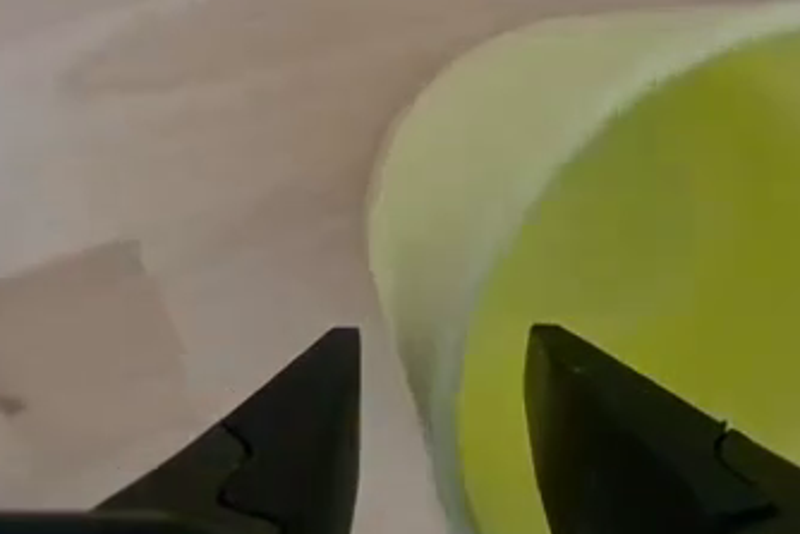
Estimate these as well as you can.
the yellow-green mug less than 13 cm from the end effector fingertips
Reply YES or NO.
YES

